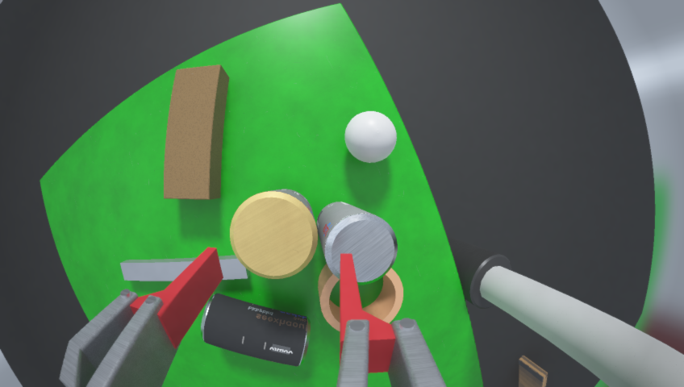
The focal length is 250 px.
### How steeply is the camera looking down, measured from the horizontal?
around 82°

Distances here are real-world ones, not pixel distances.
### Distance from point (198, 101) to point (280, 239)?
around 18.8 centimetres

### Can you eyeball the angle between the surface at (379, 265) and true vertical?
around 90°

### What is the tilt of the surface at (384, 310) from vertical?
around 0°

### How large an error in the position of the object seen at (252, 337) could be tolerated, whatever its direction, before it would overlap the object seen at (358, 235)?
around 9.1 centimetres

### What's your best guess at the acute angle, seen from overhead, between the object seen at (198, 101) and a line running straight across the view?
around 89°

